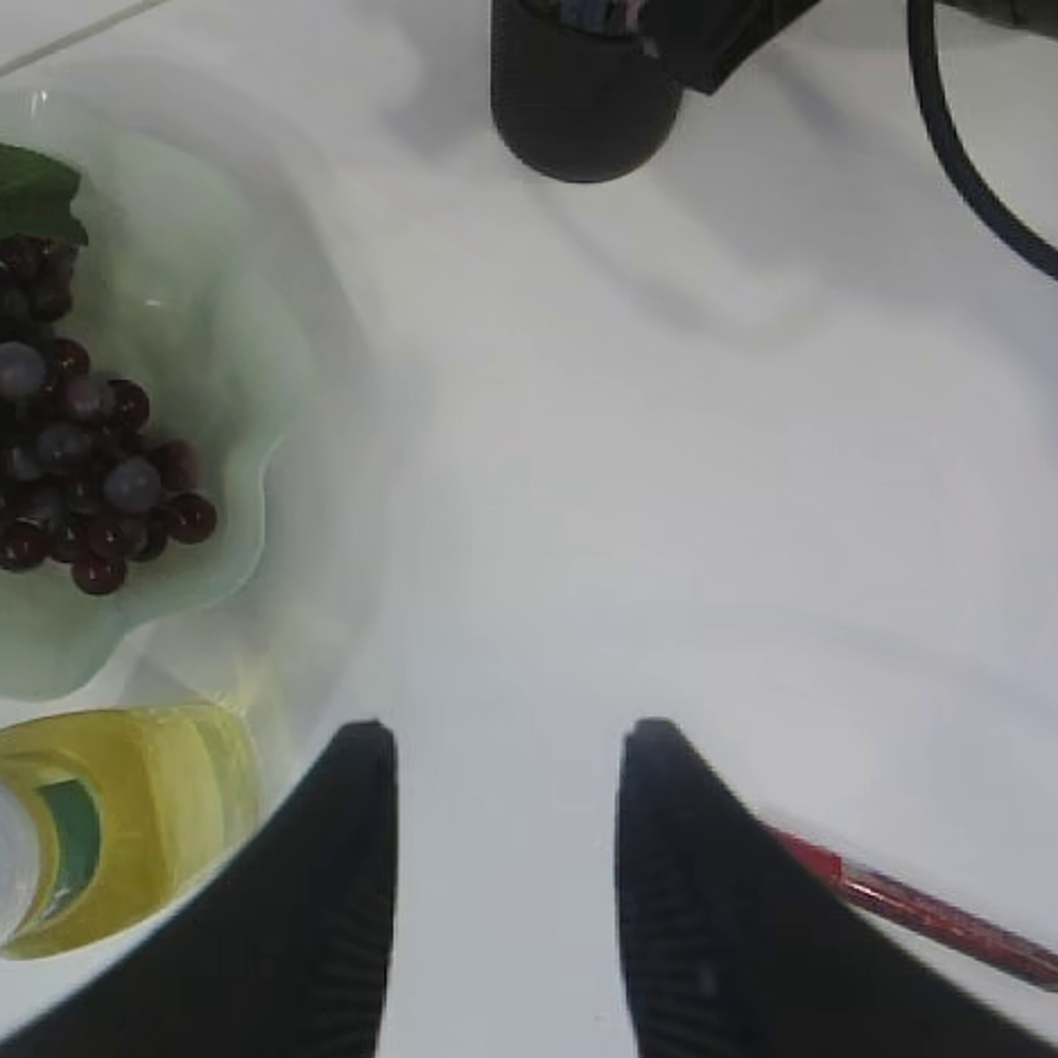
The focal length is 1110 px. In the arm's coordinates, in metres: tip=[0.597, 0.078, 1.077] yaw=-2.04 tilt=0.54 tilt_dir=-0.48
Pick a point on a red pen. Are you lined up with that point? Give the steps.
Red pen: pixel (928, 912)
Where the gripper would land: (490, 726)
Offset right in the image ≈ 0.160 m
Offset up in the image ≈ -0.064 m
Image right, in the arm's axes = (cos(yaw), sin(yaw)) = (cos(-2.04), sin(-2.04)) = (-0.452, -0.892)
Image up, in the arm's axes = (-sin(yaw), cos(yaw)) = (0.892, -0.452)
Move = offset right × image right + offset up × image up = 0.160 × (-0.452, -0.892) + (-0.064) × (0.892, -0.452) = (-0.129, -0.114) m
Goal = tip + move = (0.597, 0.078) + (-0.129, -0.114) = (0.468, -0.036) m
Distance to move = √((-0.129)² + (-0.114)²) = 0.172 m
Lined up (within 0.02 m)? 0.172 ≥ 0.02, so no
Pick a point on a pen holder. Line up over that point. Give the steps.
Pen holder: pixel (582, 102)
Where the gripper would land: (490, 726)
Offset right in the image ≈ 0.031 m
Offset up in the image ≈ 0.226 m
Image right, in the arm's axes = (cos(yaw), sin(yaw)) = (cos(-2.04), sin(-2.04)) = (-0.452, -0.892)
Image up, in the arm's axes = (-sin(yaw), cos(yaw)) = (0.892, -0.452)
Move = offset right × image right + offset up × image up = 0.031 × (-0.452, -0.892) + 0.226 × (0.892, -0.452) = (0.188, -0.130) m
Goal = tip + move = (0.597, 0.078) + (0.188, -0.130) = (0.785, -0.052) m
Distance to move = √(0.188² + (-0.130)²) = 0.229 m
Lined up before moving (within 0.02 m)? 0.229 ≥ 0.02, so no
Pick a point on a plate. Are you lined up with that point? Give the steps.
Plate: pixel (249, 297)
Where the gripper would land: (490, 726)
Offset right in the image ≈ -0.092 m
Offset up in the image ≈ 0.156 m
Image right, in the arm's axes = (cos(yaw), sin(yaw)) = (cos(-2.04), sin(-2.04)) = (-0.452, -0.892)
Image up, in the arm's axes = (-sin(yaw), cos(yaw)) = (0.892, -0.452)
Move = offset right × image right + offset up × image up = -0.092 × (-0.452, -0.892) + 0.156 × (0.892, -0.452) = (0.181, 0.012) m
Goal = tip + move = (0.597, 0.078) + (0.181, 0.012) = (0.778, 0.090) m
Distance to move = √(0.181² + 0.012²) = 0.181 m
Lined up (within 0.02 m)? 0.181 ≥ 0.02, so no
